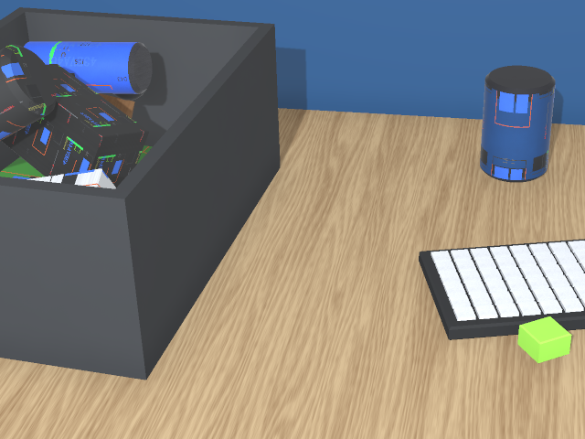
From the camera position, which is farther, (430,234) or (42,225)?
(430,234)

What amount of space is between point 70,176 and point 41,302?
0.446ft

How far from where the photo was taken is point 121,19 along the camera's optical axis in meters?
1.174

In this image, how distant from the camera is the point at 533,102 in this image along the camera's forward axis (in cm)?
112.7

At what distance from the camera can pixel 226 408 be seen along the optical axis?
0.857 m

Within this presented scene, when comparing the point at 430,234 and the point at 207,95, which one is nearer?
the point at 207,95

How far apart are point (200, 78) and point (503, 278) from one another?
411 mm

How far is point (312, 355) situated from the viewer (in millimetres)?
915

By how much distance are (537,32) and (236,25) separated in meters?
0.363

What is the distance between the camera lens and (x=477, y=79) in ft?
4.264

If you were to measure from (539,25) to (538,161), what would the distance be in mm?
185

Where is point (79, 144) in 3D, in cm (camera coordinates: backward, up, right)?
(-98.7, 6.8, -19.5)

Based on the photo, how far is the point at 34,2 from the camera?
4.494 ft

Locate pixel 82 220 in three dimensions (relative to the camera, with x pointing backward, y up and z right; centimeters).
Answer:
(-82.9, -0.1, -16.1)

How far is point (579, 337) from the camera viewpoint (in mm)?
925

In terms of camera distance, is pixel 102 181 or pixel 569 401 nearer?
pixel 569 401

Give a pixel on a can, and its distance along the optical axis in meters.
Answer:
[516, 123], 1.138 meters

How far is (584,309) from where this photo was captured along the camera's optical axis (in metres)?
0.937
